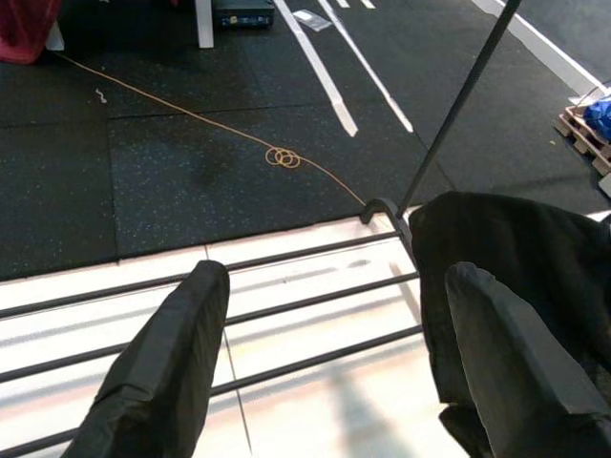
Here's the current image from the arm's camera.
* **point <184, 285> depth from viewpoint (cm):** 8.7
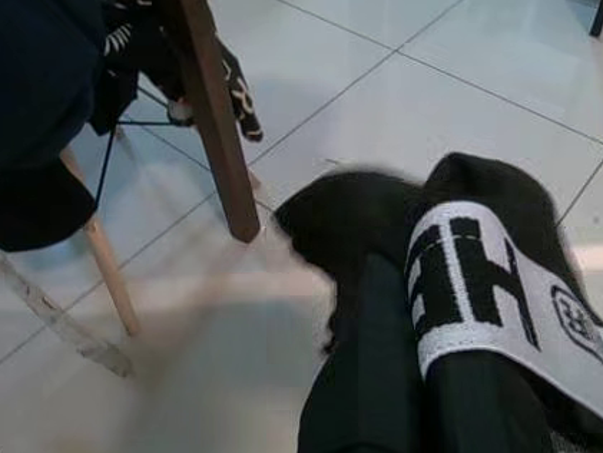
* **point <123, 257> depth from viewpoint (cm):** 104.7
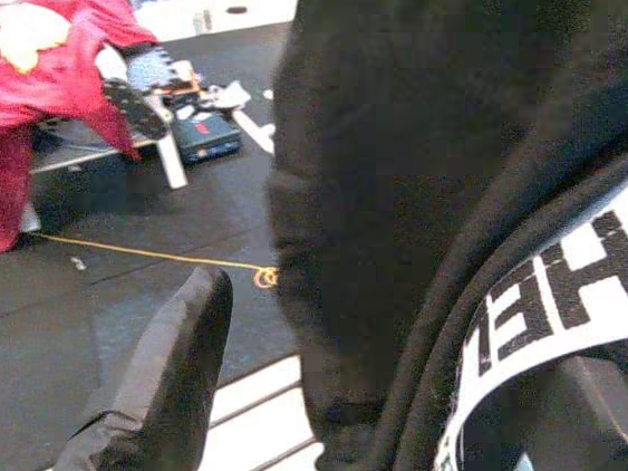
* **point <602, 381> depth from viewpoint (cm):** 6.8
